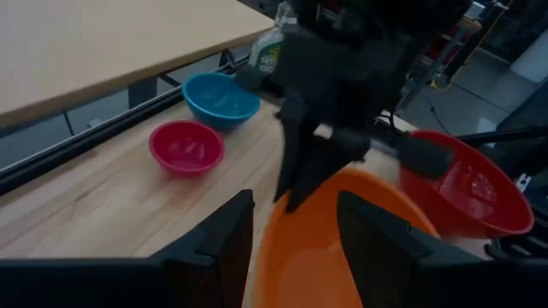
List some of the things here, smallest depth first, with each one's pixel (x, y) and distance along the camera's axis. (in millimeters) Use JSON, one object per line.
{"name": "red bowl", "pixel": [182, 148], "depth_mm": 487}
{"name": "red bowl", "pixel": [475, 198], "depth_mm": 588}
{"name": "blue bowl", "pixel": [216, 100], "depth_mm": 605}

